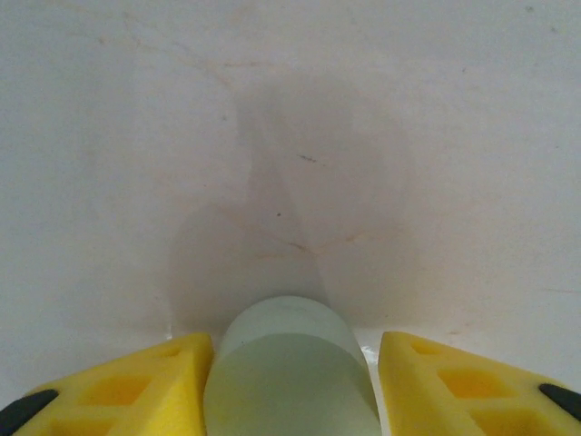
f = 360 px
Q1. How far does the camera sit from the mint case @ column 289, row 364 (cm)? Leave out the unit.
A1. 8

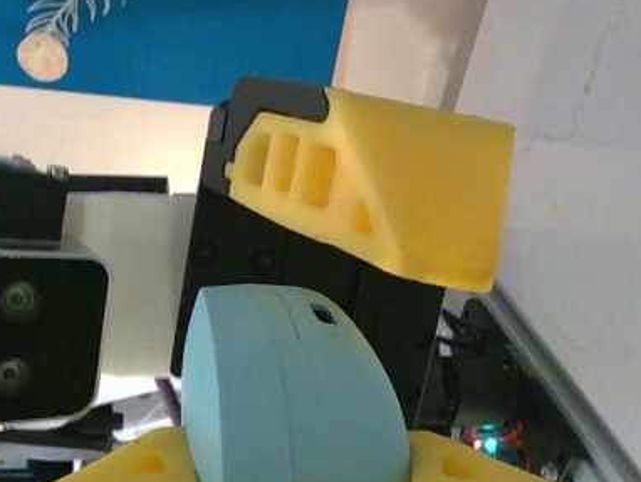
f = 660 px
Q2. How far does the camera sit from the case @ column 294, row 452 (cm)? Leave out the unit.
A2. 7

